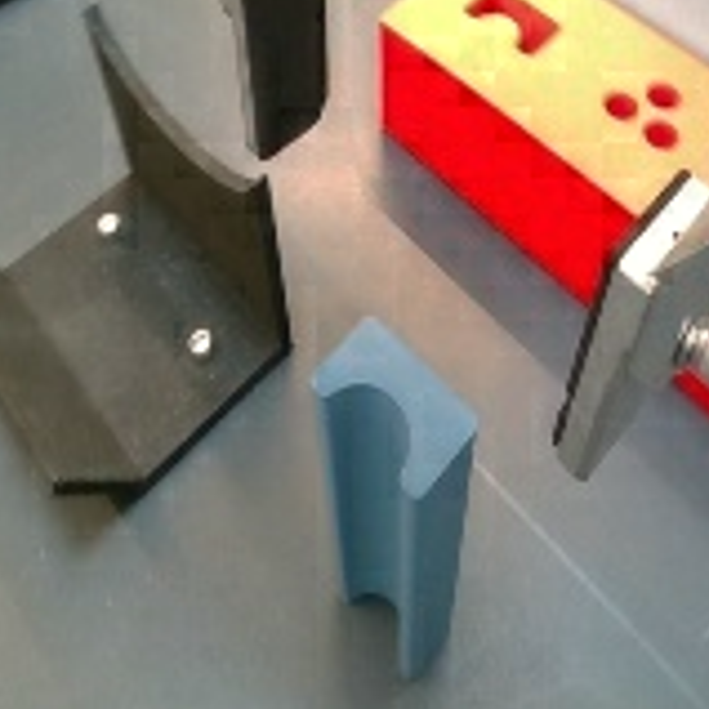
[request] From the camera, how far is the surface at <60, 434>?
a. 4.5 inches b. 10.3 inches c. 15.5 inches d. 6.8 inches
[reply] b
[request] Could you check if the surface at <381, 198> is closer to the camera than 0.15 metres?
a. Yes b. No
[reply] b
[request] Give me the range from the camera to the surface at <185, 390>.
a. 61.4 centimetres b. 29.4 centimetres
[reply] b
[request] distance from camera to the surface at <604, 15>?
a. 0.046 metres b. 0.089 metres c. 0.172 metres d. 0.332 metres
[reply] d
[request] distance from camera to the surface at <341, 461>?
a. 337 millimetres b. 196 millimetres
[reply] b
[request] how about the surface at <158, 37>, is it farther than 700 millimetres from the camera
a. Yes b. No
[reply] b
